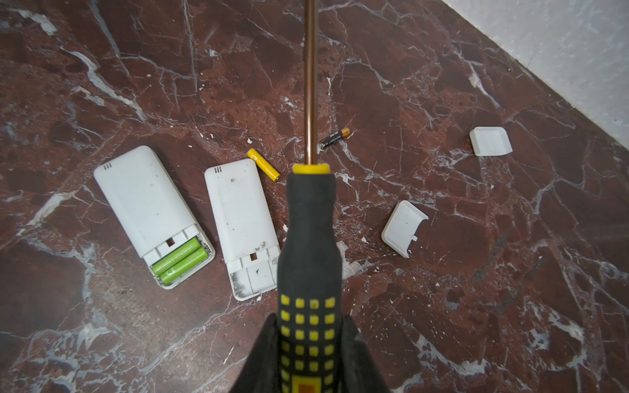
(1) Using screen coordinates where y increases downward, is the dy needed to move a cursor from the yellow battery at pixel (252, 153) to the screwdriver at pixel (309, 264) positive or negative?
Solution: positive
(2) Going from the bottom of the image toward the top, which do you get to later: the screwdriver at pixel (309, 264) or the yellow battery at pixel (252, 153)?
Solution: the yellow battery
